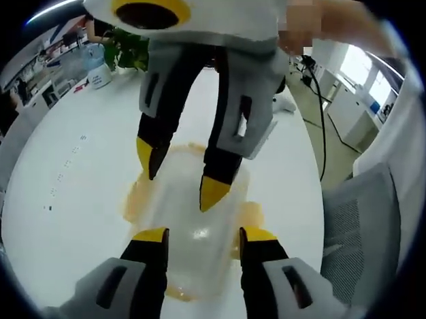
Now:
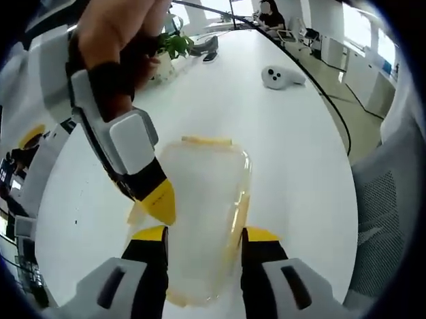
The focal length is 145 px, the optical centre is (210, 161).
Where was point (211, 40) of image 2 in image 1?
hidden
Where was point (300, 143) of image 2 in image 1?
[285, 163]
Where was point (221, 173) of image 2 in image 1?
hidden
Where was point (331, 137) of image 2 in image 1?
[311, 162]
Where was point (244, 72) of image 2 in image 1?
hidden
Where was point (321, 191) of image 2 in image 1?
[300, 205]
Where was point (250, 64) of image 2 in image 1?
hidden
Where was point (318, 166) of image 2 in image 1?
[298, 185]
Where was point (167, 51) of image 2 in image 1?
hidden
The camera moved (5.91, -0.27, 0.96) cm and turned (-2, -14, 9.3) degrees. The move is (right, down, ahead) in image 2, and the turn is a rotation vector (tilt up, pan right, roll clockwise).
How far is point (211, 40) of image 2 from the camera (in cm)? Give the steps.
Match in image 1: hidden, so can't triangulate
Depth by eye ≈ 50.6 cm
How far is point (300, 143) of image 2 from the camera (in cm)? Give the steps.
Match in image 1: (285, 163)
Lens distortion: too large to triangulate
Depth by eye ≈ 21.6 cm
